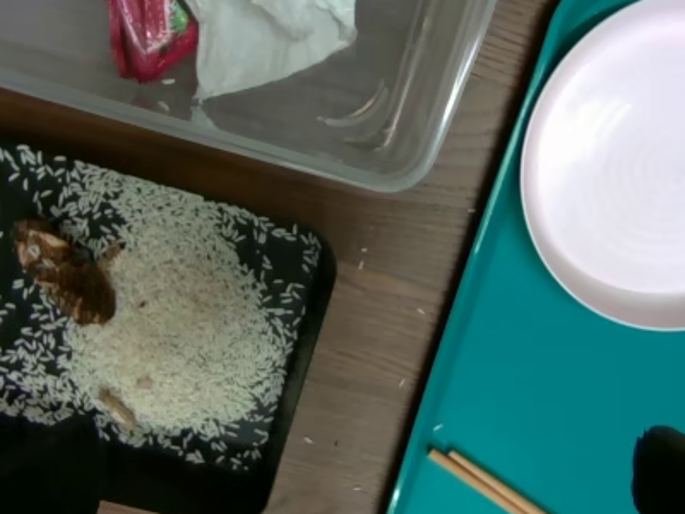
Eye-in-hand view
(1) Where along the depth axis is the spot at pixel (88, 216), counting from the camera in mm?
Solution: 326
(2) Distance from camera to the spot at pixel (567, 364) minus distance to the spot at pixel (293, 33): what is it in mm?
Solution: 65
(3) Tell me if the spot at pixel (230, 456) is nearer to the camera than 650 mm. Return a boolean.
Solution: True
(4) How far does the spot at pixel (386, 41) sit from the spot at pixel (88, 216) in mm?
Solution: 196
